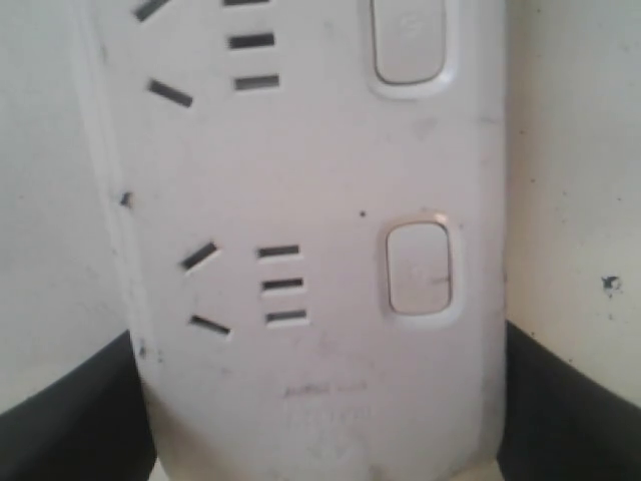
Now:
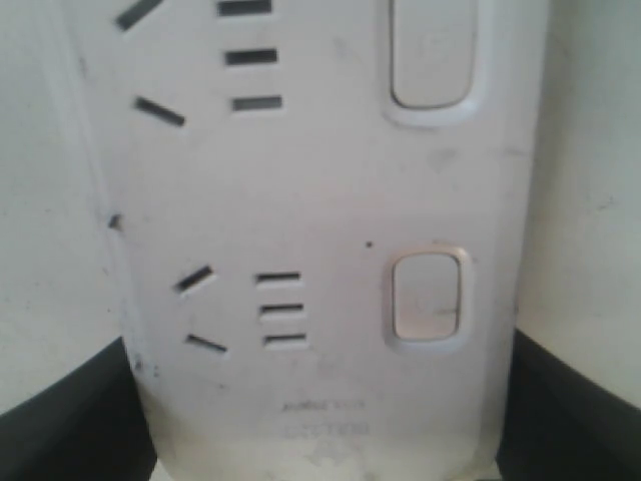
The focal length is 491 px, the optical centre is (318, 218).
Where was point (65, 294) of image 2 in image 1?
out of view
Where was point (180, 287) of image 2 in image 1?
moved
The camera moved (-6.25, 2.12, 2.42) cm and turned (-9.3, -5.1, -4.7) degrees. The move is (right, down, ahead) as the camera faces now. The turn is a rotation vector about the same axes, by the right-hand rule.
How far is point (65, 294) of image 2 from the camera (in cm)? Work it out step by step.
Same point in image 1: out of view, so can't triangulate
Depth ≈ 11.8 cm
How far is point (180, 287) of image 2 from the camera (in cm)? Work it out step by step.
Same point in image 1: it moved, so can't triangulate
Depth ≈ 7.2 cm
